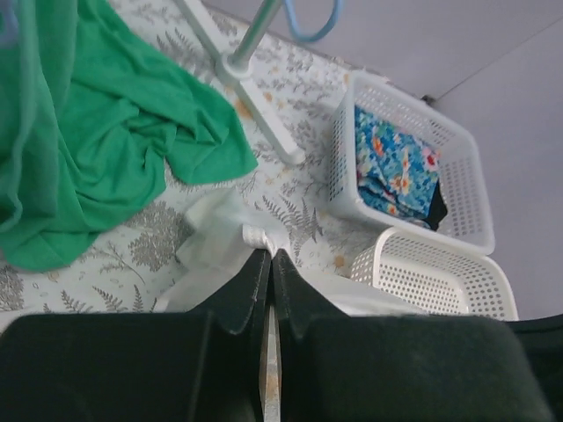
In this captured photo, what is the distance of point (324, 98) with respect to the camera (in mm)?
668

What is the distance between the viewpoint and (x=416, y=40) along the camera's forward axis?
72.0 centimetres

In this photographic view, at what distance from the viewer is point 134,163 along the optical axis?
1.302ft

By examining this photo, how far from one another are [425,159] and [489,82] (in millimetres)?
310

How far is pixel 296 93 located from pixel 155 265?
15.85 inches

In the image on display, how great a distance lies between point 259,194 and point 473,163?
1.519ft

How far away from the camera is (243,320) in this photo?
0.07 m

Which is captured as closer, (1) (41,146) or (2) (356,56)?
(1) (41,146)

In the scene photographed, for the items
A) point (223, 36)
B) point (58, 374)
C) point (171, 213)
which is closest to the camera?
point (58, 374)

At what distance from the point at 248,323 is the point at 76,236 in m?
0.36

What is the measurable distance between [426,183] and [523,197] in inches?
8.93

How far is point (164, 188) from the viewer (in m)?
0.44

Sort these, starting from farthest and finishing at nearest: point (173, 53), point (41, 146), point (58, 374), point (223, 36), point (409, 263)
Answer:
1. point (409, 263)
2. point (223, 36)
3. point (173, 53)
4. point (41, 146)
5. point (58, 374)

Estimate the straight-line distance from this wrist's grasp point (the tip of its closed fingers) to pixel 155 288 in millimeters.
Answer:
302

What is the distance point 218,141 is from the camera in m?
0.49

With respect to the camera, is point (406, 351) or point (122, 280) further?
point (122, 280)

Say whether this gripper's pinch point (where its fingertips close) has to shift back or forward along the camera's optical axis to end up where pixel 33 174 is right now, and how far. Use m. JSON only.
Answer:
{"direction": "forward", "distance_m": 0.094}

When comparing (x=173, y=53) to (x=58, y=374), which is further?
(x=173, y=53)

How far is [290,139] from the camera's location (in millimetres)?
563

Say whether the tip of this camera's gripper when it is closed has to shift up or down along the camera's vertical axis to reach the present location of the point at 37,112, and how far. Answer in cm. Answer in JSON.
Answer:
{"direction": "up", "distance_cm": 7.1}

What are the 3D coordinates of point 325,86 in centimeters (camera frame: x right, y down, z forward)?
(10.0, -25.3, 68.1)

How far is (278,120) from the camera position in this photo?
0.56 metres

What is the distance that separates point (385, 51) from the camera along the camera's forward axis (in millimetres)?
745

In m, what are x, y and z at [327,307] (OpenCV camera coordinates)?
(0.013, 0.022, 0.083)

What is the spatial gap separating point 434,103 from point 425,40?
22.8 centimetres

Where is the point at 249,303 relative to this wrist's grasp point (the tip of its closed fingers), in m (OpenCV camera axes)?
(-0.005, 0.004, -0.064)

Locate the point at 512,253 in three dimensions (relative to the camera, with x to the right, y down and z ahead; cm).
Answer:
(48.8, 8.1, 70.0)
